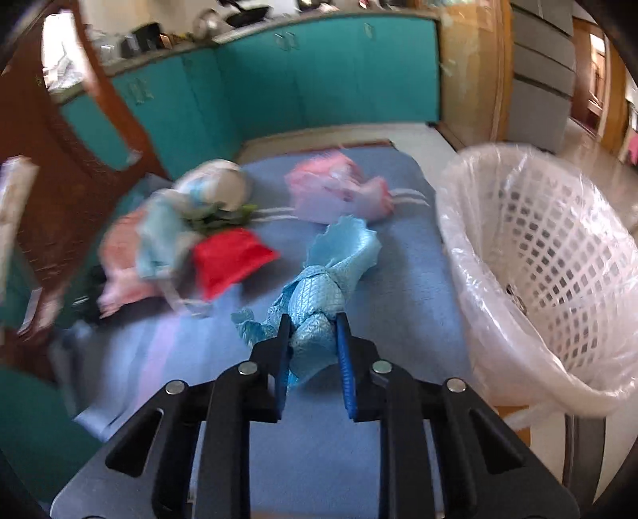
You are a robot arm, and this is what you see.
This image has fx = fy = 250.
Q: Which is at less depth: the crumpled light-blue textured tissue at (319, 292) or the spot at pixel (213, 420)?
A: spot at pixel (213, 420)
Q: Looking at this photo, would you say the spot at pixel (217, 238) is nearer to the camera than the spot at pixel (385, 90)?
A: yes
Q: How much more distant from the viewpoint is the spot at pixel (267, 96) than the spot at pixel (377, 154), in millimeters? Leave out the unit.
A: 931
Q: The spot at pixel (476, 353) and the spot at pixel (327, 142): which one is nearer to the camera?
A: spot at pixel (476, 353)
